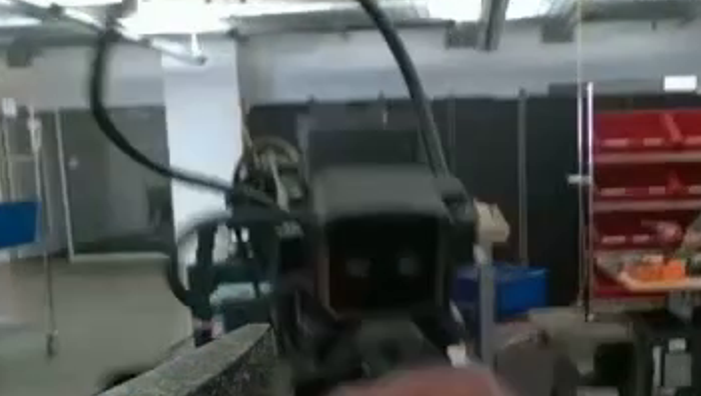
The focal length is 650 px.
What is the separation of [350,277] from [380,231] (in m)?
0.02

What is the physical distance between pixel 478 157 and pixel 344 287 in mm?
4191

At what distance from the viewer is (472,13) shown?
4457 mm

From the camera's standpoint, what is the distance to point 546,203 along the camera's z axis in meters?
4.21

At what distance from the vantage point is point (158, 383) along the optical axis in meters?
0.08

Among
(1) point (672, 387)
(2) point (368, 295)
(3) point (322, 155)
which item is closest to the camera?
(2) point (368, 295)

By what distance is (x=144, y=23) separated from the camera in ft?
15.67

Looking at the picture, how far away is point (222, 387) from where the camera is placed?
8.8 centimetres

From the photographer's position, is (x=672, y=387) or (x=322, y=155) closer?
(x=322, y=155)

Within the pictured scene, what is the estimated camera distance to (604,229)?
389.9 centimetres

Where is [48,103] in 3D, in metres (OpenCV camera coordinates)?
(-2.089, -0.656, 4.904)

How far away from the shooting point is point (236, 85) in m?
4.74

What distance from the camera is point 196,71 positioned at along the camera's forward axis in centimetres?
476.3

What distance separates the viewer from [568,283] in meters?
4.17

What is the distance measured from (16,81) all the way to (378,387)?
5.32 m

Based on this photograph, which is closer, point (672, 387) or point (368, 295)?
point (368, 295)

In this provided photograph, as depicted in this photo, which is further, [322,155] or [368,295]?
[322,155]

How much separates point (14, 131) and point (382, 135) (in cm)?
465.0

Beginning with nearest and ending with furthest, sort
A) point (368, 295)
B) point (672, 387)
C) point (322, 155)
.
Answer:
point (368, 295), point (322, 155), point (672, 387)

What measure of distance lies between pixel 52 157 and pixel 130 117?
0.66 m

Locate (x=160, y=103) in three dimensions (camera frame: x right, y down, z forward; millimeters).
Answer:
(-1300, -656, 4787)

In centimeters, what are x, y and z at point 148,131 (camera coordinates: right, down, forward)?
(-138.5, -45.9, 479.0)

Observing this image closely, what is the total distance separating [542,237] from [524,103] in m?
0.92
